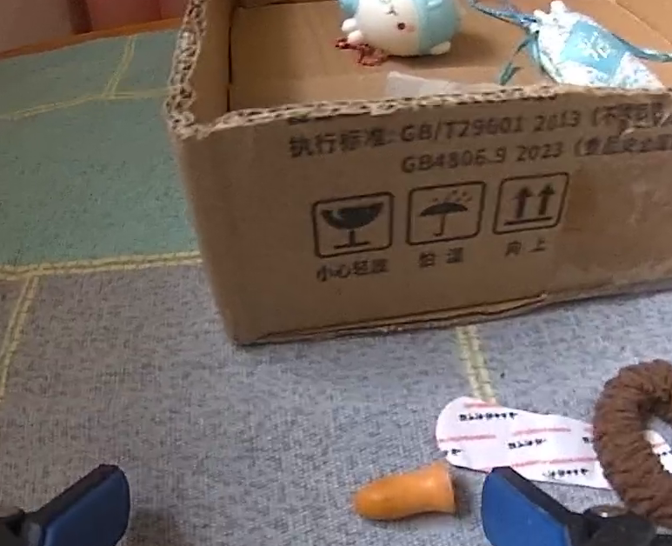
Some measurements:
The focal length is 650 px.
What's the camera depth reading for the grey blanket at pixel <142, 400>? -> 6.9in
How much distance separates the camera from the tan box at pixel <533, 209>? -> 6.5in
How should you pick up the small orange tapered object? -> Grip it gently across its narrow width
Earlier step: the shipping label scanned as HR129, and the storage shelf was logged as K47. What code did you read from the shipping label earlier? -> HR129
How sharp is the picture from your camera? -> Slightly soft, but mostly clear
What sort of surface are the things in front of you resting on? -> They are on a grey and green patchwork-style fabric with yellow lines across it.
